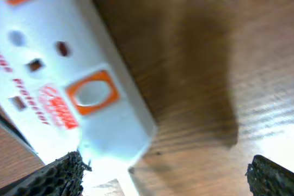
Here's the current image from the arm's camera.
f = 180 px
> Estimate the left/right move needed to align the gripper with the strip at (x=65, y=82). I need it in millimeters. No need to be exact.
Left by 47 millimetres
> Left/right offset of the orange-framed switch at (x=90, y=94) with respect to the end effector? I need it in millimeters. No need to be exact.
Left by 36 millimetres
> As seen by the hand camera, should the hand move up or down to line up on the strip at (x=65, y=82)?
Up
